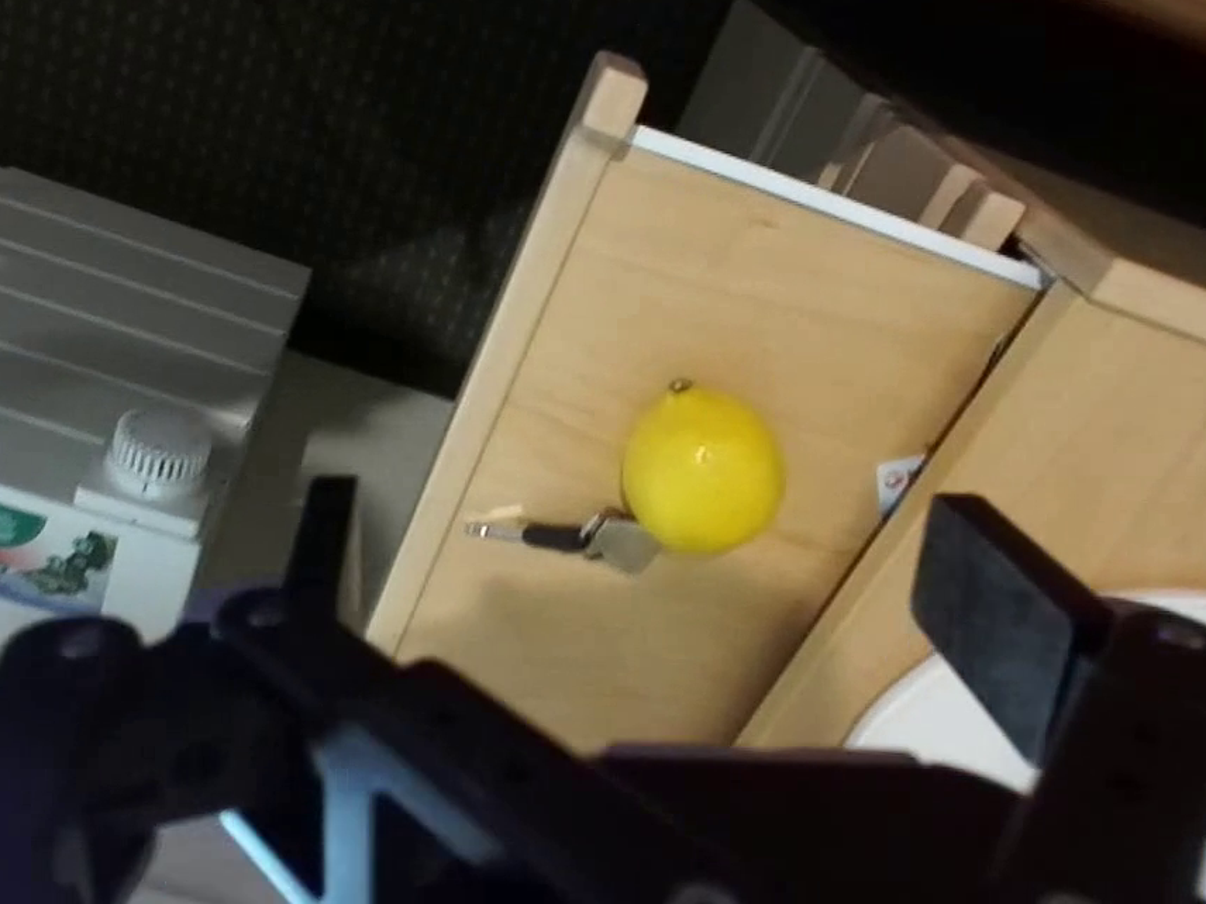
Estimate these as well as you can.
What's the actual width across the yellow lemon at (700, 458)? 7.2cm
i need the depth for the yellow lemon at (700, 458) 44.3cm
